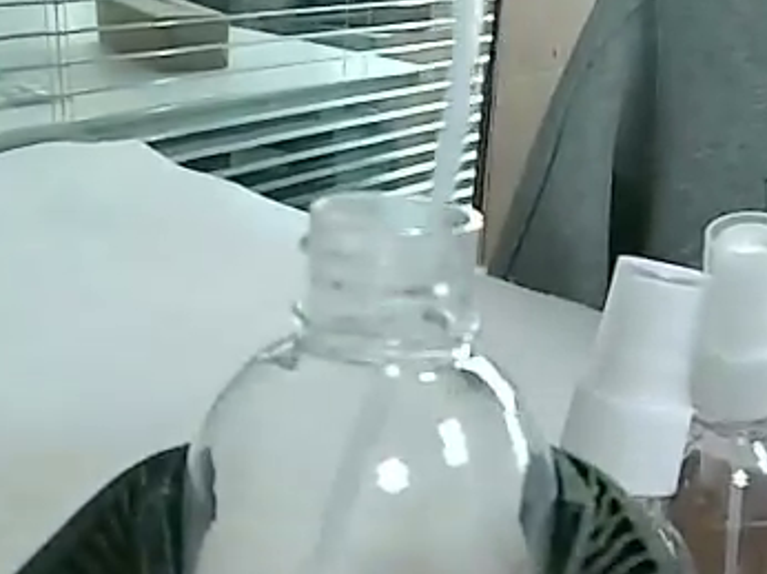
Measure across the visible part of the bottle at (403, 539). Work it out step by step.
Actual size ≈ 4.4 cm
Opposite edges: (187, 529), (546, 546)
Apparent size = √((546 − 187)² + (546 − 529)²) = 359 px
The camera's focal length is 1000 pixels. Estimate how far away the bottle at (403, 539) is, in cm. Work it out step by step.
Depth = focal length × actual size / apparent size = 1000 × 4.4 / 359 = 12.3 cm
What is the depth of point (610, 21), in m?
0.540
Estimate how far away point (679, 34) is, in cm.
51.4
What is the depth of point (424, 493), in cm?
11.5
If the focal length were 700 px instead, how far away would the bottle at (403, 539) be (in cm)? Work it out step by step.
Depth = focal length × actual size / apparent size = 700 × 4.4 / 359 = 8.6 cm
